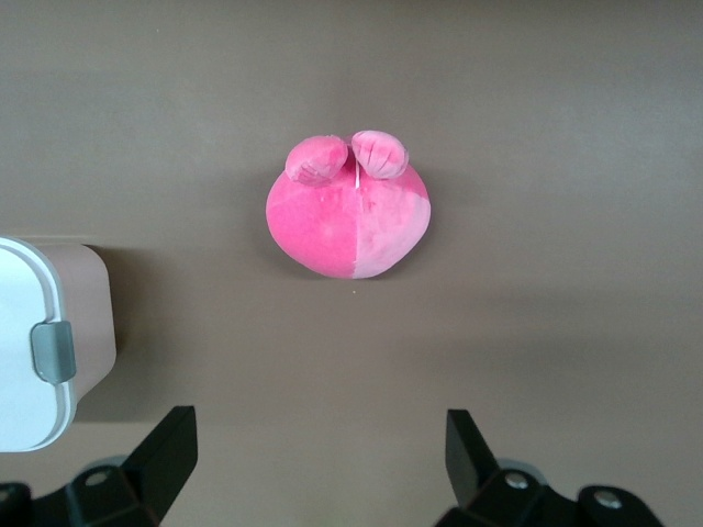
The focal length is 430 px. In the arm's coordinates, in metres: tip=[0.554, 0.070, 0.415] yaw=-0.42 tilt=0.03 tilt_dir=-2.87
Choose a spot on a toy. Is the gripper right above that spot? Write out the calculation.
Toy: at (347, 203)
Spot straight below the gripper: (348, 279)
Offset right in the image ≈ 0.002 m
Offset up in the image ≈ 0.084 m
Image right, in the arm's axes = (cos(yaw), sin(yaw)) = (cos(-0.42), sin(-0.42)) = (0.913, -0.408)
Image up, in the arm's axes = (-sin(yaw), cos(yaw)) = (0.408, 0.913)
Move = offset right × image right + offset up × image up = 0.002 × (0.913, -0.408) + 0.084 × (0.408, 0.913) = (0.036, 0.076) m
New position = tip + move = (0.554, 0.070) + (0.036, 0.076) = (0.590, 0.146) m
Distance to move = √(0.036² + 0.076²) = 0.084 m
Lined up (within 0.02 m)? 0.084 ≥ 0.02, so no
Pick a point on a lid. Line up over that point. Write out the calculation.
Lid: at (37, 361)
Spot straight below the gripper: (348, 279)
Offset right in the image ≈ -0.324 m
Offset up in the image ≈ -0.074 m
Image right, in the arm's axes = (cos(yaw), sin(yaw)) = (cos(-0.42), sin(-0.42)) = (0.913, -0.408)
Image up, in the arm's axes = (-sin(yaw), cos(yaw)) = (0.408, 0.913)
Move = offset right × image right + offset up × image up = -0.324 × (0.913, -0.408) + (-0.074) × (0.408, 0.913) = (-0.326, 0.065) m
New position = tip + move = (0.554, 0.070) + (-0.326, 0.065) = (0.228, 0.135) m
Distance to move = √((-0.326)² + 0.065²) = 0.332 m
Lined up before the move (within 0.02 m)? 0.332 ≥ 0.02, so no
